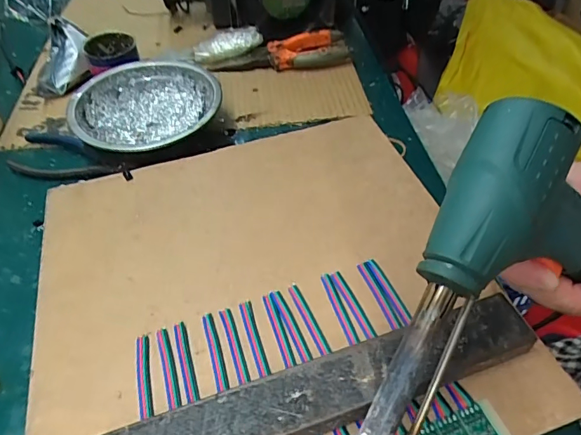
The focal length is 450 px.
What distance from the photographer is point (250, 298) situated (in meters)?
0.261

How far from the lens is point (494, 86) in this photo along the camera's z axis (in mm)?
1111

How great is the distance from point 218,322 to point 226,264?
44 millimetres

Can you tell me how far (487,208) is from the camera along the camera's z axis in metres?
0.177

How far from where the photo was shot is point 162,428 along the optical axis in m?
0.198

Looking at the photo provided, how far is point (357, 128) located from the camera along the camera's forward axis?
0.364m

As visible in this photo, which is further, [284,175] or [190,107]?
[190,107]

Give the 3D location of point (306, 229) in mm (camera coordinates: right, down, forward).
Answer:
(11, 8, 299)

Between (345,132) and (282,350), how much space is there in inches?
7.31

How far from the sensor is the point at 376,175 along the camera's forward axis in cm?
32.5

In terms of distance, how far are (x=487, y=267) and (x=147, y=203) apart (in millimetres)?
227

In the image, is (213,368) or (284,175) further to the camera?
(284,175)

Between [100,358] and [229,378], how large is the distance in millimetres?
71

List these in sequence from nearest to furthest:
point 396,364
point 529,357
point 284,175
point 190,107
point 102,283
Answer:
1. point 396,364
2. point 529,357
3. point 102,283
4. point 284,175
5. point 190,107

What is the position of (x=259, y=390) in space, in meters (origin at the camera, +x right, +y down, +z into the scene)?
(-0.014, 0.079, 0.206)

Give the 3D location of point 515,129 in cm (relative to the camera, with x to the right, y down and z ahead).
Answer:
(9.3, -3.7, 18.2)

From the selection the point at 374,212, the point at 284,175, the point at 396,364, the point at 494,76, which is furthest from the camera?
the point at 494,76

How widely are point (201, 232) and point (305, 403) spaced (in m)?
0.138

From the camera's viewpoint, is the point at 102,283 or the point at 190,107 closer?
the point at 102,283

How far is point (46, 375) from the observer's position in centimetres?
23.6

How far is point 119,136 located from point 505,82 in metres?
1.030

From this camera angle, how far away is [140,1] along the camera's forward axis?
1.803 feet

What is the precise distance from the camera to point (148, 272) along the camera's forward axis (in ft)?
0.910
